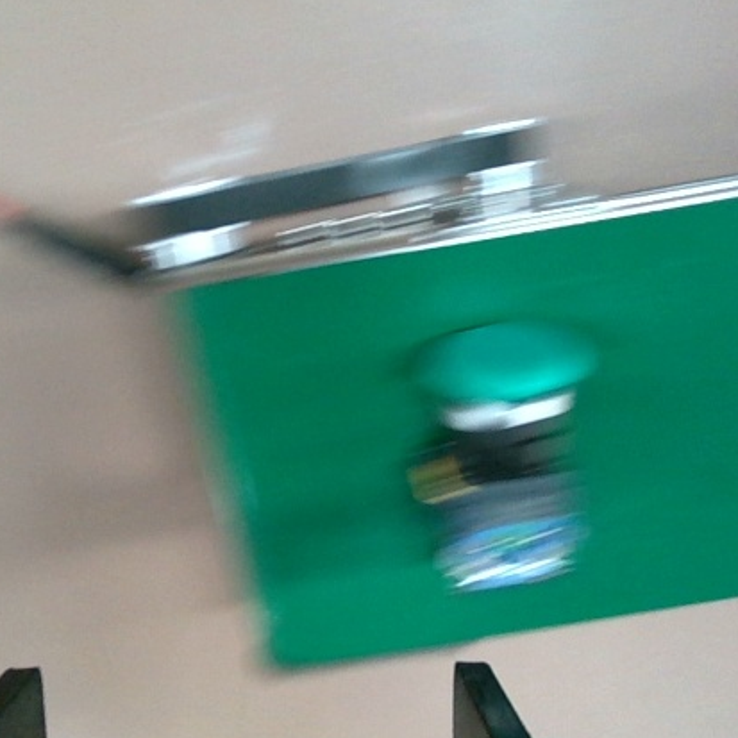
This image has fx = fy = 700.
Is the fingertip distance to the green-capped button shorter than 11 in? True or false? true
